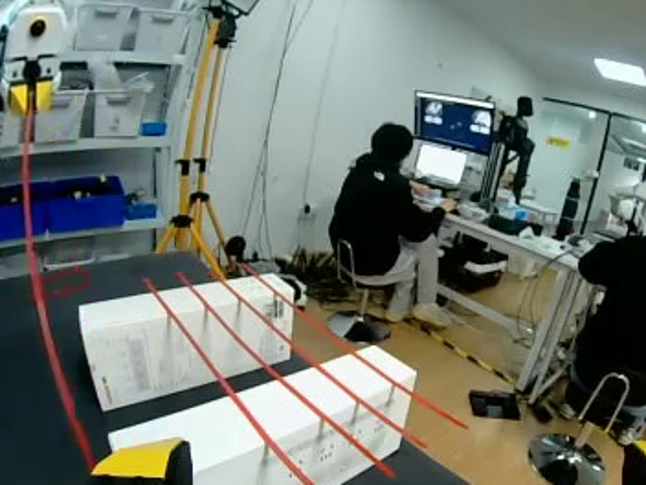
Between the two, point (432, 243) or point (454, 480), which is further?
point (432, 243)

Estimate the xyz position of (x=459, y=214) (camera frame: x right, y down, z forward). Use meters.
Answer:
(0.726, -0.161, 1.983)

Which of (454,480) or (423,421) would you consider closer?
(454,480)

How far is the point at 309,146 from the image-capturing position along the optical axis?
3.01m

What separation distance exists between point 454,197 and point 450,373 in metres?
1.14

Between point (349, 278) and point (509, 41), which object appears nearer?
point (349, 278)

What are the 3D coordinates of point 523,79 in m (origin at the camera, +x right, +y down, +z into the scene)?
(2.699, -2.403, 4.617)

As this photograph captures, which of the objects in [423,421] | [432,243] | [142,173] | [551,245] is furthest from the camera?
[142,173]

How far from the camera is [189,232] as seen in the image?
2112mm

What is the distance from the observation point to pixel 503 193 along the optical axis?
3210 mm

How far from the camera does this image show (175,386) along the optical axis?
0.44 metres

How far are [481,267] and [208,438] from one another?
305.2 centimetres

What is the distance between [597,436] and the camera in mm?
1320

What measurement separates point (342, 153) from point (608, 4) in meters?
2.58

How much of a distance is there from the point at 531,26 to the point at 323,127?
2445 millimetres

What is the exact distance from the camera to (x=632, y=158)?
4.05m

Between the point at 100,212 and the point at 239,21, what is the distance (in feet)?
5.03

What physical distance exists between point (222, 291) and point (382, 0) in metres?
3.29

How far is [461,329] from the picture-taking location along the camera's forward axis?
2.34 m

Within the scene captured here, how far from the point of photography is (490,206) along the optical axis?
2005 millimetres

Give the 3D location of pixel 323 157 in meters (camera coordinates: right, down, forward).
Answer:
(-0.008, -0.697, 3.131)

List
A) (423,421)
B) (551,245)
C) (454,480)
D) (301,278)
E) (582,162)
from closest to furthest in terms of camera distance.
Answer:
(454,480)
(423,421)
(551,245)
(301,278)
(582,162)

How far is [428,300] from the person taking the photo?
2.23 metres
